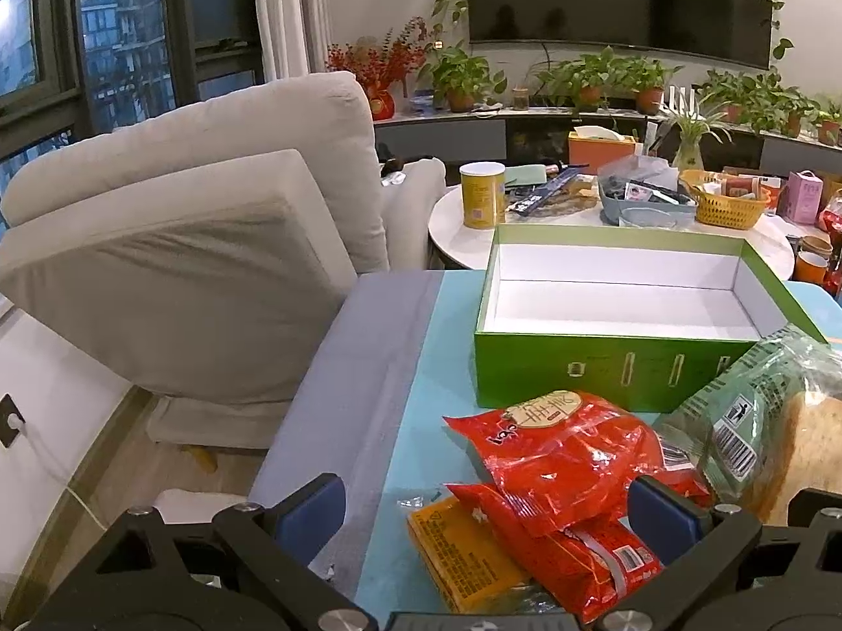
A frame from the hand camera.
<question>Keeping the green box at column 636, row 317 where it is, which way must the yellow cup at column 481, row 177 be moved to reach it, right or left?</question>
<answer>Right.</answer>
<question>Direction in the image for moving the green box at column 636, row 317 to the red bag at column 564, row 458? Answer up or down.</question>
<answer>Down.</answer>
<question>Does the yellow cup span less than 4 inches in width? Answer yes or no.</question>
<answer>Yes.</answer>
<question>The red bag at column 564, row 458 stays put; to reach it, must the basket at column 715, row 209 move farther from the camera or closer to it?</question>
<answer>Closer.</answer>
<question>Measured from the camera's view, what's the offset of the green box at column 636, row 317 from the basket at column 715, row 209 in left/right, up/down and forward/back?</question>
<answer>Left by 12.3 inches, down by 10.4 inches, back by 15.4 inches.</answer>
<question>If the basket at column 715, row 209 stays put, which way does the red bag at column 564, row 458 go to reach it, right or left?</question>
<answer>Right.</answer>
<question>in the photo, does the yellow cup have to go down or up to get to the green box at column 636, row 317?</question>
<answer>Down.</answer>
